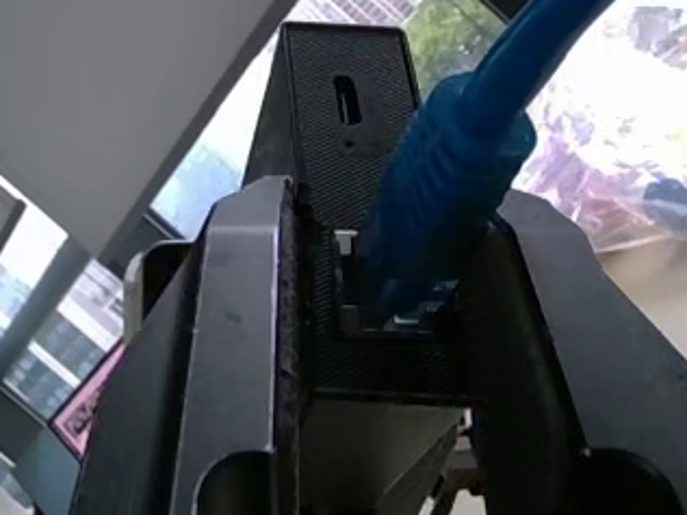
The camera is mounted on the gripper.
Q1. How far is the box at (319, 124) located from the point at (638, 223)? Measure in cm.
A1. 44.5 centimetres

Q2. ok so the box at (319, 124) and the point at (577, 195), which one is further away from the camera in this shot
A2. the point at (577, 195)

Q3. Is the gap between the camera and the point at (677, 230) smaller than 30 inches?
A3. yes

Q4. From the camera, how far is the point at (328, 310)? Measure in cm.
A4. 9.4 centimetres

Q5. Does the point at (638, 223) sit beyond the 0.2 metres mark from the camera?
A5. yes

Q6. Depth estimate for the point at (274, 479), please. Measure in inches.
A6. 2.5 inches

